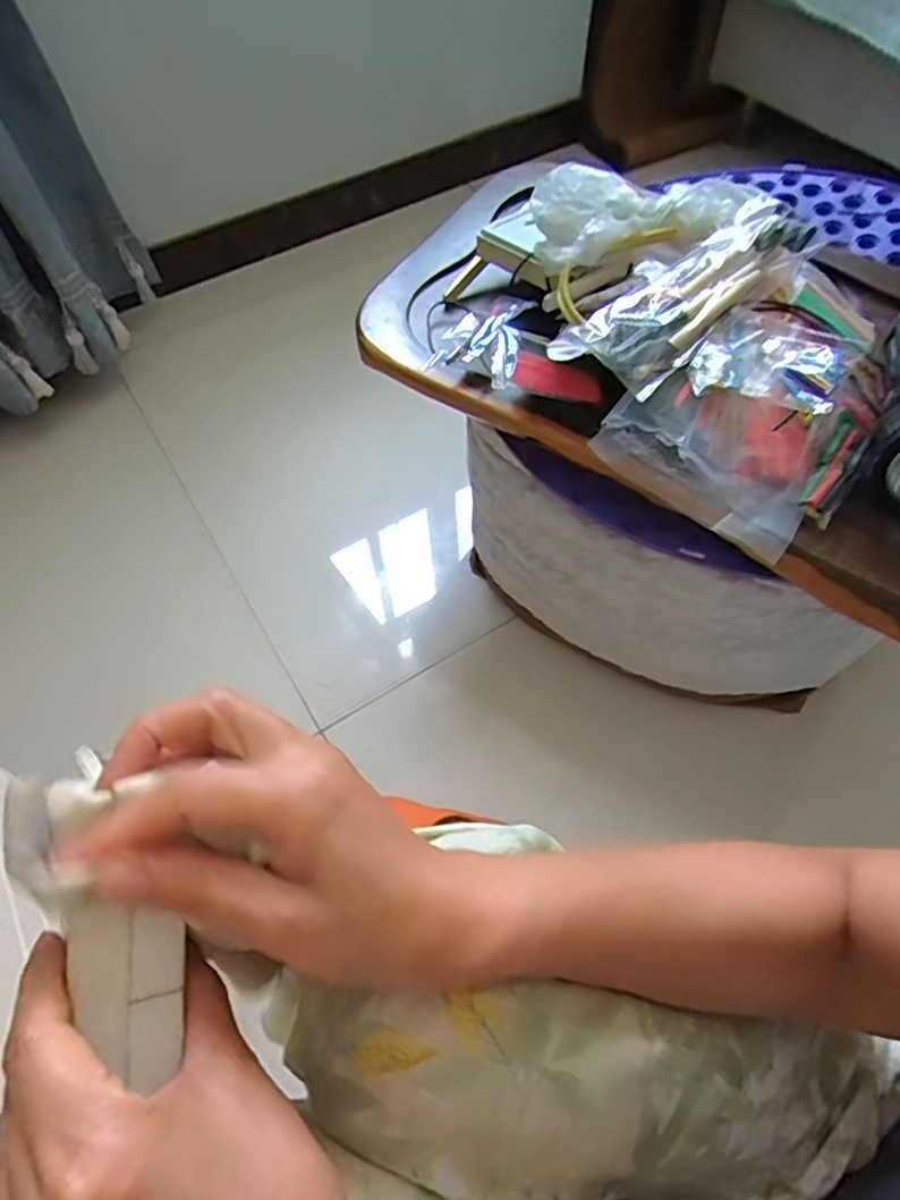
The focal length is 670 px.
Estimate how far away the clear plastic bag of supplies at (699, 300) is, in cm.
54.6
